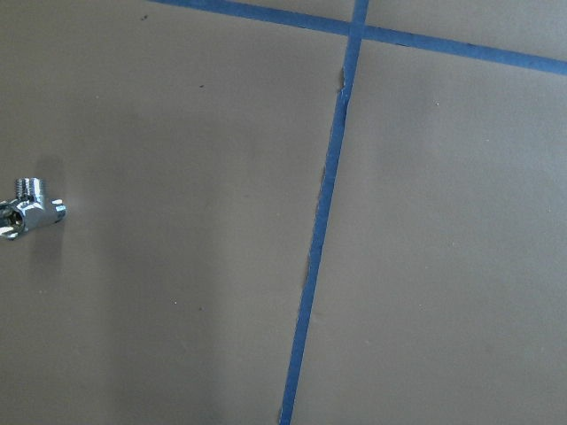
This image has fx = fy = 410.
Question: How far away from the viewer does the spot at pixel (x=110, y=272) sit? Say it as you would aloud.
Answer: Three hundred thirty-four millimetres

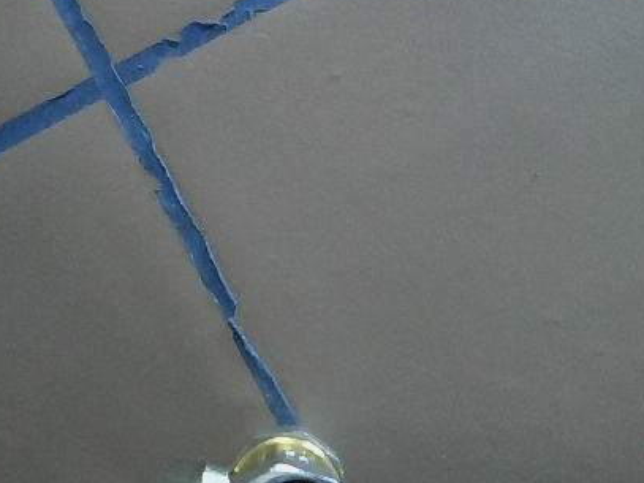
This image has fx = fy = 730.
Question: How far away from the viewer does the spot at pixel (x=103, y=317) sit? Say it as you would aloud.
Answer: Two hundred eighty millimetres

